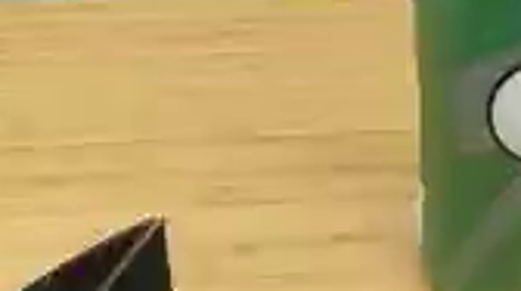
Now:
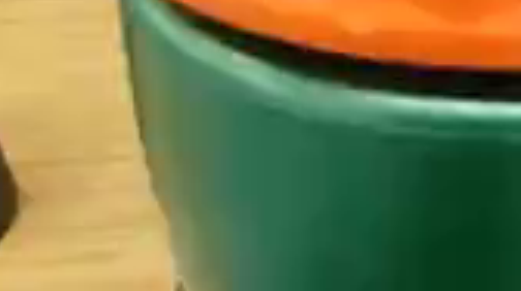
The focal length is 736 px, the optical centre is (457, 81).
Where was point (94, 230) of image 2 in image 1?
out of view
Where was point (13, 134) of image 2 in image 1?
out of view
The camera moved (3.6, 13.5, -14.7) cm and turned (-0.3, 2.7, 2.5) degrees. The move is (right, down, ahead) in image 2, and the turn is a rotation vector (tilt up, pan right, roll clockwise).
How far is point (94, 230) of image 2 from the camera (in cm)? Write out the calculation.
In image 1: out of view, so can't triangulate
Estimated depth ≈ 35.9 cm
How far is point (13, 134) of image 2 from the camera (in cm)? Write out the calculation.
In image 1: out of view, so can't triangulate
Estimated depth ≈ 40.6 cm
